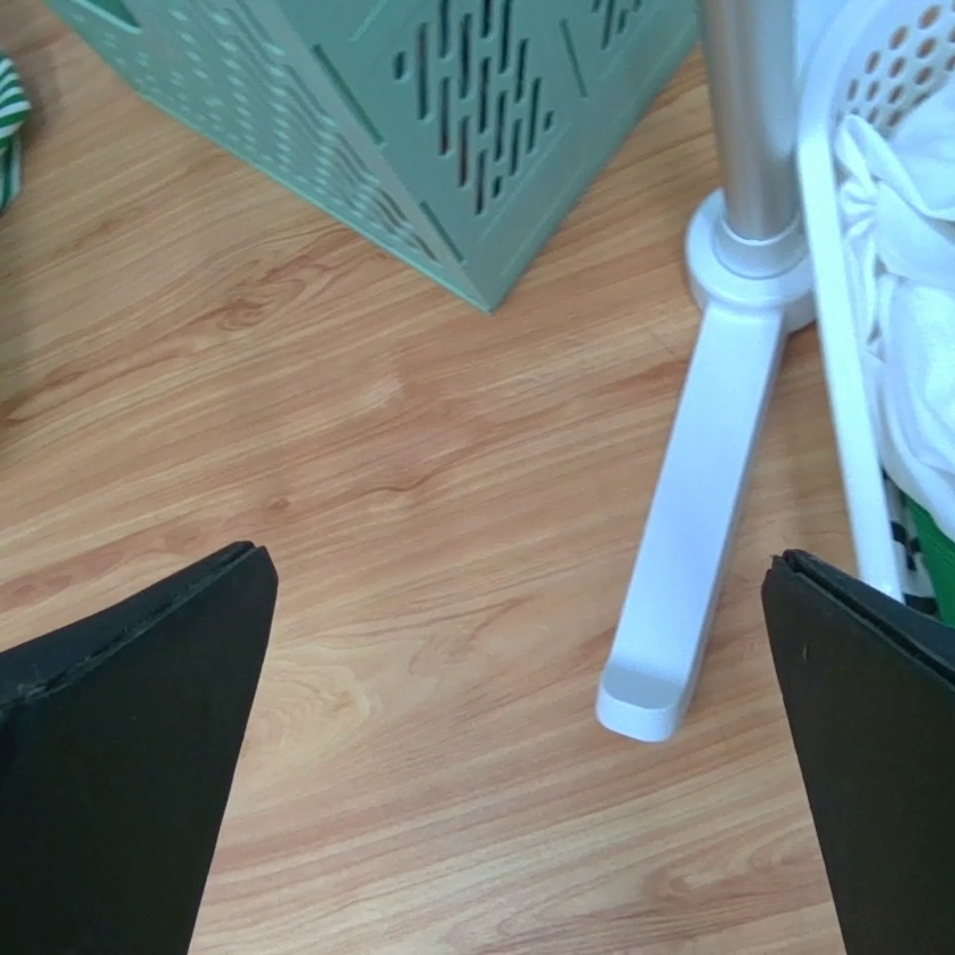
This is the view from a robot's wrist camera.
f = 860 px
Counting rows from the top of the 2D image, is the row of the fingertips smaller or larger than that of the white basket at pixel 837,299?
Larger
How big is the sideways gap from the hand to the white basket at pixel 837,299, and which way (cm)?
Right 9.2 cm
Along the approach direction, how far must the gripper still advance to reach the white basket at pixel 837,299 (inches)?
~4.5 in
